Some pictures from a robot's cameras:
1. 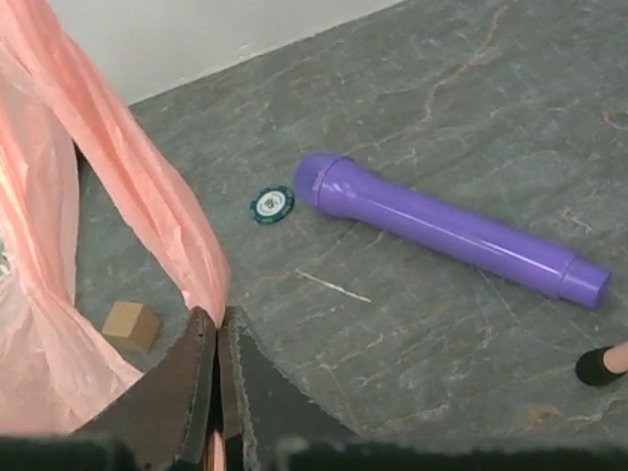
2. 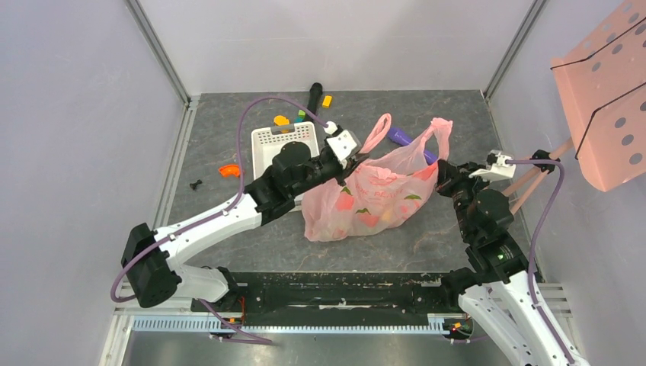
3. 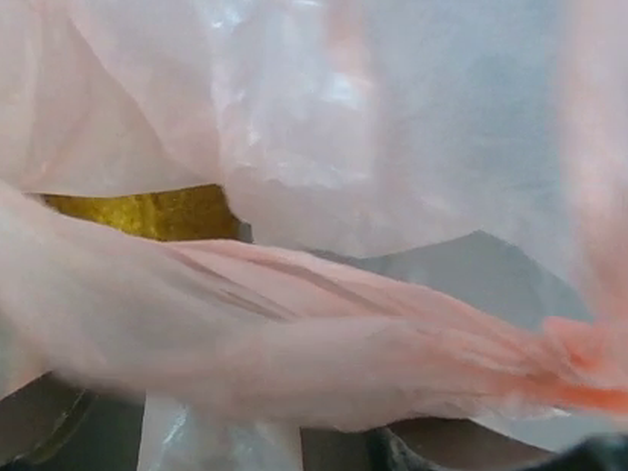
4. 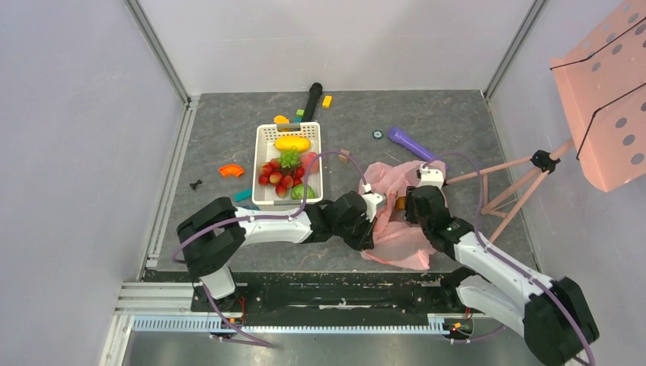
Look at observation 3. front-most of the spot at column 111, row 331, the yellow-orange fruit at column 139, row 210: The spot at column 111, row 331
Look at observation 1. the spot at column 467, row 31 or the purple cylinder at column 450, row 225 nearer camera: The purple cylinder at column 450, row 225
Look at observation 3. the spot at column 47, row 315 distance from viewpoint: 14.1 centimeters
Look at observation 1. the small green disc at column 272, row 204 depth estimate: 56.3 centimeters
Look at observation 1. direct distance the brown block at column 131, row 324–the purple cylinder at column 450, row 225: 25.0 centimeters
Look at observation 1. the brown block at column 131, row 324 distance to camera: 50.3 centimeters
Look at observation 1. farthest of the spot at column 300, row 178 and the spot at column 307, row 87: The spot at column 307, row 87
